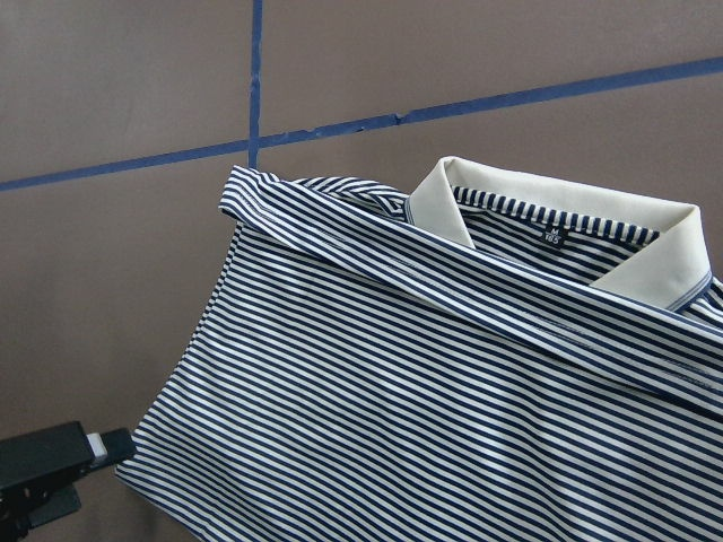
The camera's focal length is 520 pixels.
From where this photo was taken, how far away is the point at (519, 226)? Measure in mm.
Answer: about 332 millimeters
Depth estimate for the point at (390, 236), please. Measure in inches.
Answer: about 13.4 inches
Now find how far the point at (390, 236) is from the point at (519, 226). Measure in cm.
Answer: about 8.2 centimeters
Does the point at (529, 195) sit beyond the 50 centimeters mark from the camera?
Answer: no
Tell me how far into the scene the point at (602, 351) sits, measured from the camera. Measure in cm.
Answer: about 28.7 centimeters
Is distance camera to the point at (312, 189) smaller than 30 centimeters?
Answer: no
